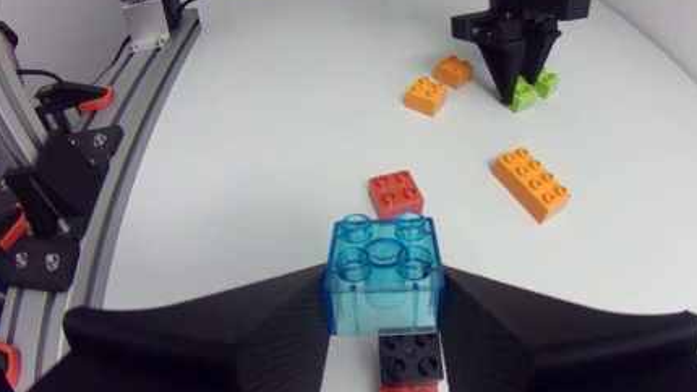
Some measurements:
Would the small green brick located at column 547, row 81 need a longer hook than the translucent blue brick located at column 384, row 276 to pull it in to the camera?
Yes
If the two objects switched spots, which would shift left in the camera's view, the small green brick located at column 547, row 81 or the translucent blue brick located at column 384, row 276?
The small green brick
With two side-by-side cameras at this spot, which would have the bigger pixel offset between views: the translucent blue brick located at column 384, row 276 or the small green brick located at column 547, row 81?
The translucent blue brick
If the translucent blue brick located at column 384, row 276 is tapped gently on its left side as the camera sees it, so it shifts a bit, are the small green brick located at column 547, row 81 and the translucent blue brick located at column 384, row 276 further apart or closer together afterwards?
Closer together
